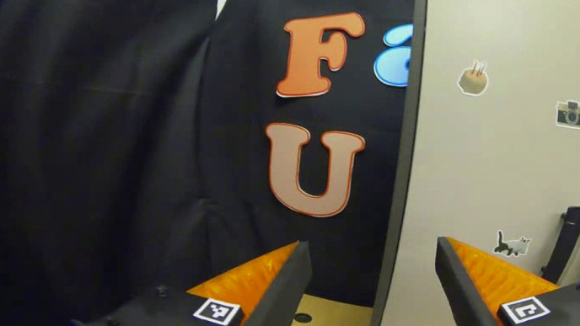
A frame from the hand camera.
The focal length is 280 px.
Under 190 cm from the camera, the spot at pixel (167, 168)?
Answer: yes
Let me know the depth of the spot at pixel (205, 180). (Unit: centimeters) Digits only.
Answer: 100.3
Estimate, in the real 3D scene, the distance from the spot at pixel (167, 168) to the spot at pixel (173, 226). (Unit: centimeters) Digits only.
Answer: 23.2
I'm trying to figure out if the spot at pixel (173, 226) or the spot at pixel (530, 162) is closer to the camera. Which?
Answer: spot at pixel (530, 162)
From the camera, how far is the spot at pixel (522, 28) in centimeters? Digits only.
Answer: 22.1
